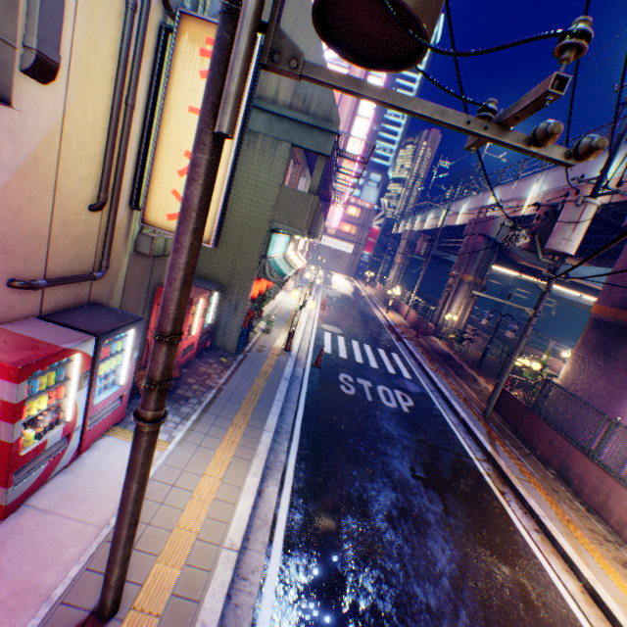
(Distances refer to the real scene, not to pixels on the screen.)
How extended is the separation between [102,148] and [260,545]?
6312 mm

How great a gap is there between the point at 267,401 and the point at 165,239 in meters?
4.53

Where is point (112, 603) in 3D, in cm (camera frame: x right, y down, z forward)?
(-203, 294, 317)

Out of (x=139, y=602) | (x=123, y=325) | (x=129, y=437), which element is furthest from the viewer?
(x=129, y=437)

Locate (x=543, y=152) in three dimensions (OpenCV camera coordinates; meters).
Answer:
(1.57, -1.10, 2.14)

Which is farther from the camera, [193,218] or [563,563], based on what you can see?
[563,563]

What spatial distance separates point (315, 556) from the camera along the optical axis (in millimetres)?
4742

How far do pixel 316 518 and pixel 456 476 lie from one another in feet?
14.1

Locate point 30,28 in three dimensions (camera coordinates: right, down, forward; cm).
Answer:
(-287, -289, 319)

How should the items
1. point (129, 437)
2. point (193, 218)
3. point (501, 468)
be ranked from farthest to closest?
point (501, 468)
point (129, 437)
point (193, 218)

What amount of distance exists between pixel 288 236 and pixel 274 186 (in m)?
3.94

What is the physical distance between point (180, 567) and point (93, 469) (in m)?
2.07

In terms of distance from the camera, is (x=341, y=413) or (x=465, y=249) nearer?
(x=341, y=413)

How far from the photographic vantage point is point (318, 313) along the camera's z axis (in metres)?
20.4

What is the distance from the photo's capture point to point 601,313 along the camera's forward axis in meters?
11.0

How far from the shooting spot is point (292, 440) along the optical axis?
7219mm

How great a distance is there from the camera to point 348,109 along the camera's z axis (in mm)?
27719

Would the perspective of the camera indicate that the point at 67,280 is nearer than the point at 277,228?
Yes

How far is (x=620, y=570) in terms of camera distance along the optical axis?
616 cm

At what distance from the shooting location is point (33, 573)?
3.38 meters

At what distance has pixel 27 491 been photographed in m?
3.96

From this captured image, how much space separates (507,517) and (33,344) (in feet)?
30.5

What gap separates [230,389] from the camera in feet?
26.5
